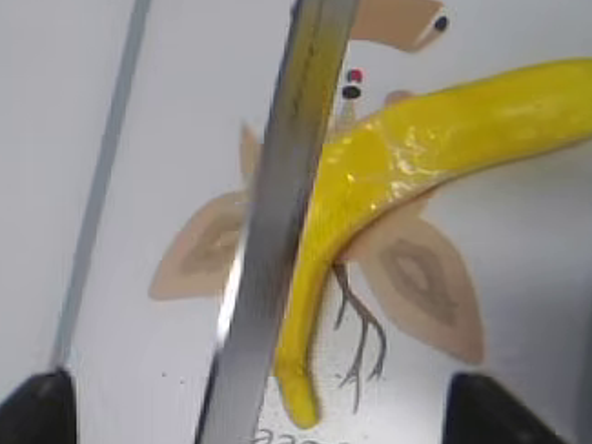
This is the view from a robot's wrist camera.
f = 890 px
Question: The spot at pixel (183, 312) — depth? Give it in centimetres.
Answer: 38.0

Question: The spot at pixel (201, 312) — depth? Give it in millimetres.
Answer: 379

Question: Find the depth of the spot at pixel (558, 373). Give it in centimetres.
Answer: 34.3

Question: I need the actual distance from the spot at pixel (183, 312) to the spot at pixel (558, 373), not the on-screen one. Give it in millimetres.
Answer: 151

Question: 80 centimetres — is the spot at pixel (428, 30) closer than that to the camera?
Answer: Yes.

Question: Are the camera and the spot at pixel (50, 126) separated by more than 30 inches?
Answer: No.

